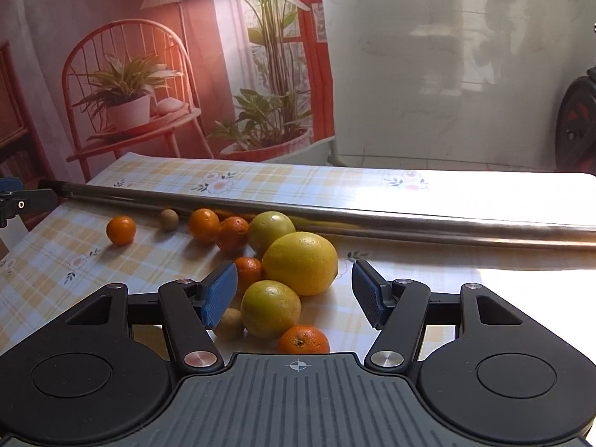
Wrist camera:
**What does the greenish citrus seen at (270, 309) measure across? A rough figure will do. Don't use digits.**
Two inches.

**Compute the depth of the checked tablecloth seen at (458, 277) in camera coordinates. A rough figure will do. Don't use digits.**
Ten inches.

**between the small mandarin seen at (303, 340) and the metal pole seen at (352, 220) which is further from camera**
The metal pole.

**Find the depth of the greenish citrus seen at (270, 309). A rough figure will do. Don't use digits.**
Nine inches.

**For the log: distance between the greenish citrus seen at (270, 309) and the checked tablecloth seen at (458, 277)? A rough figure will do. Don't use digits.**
Seven inches.

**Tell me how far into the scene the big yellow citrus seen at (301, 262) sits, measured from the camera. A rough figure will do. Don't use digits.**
Ten inches.

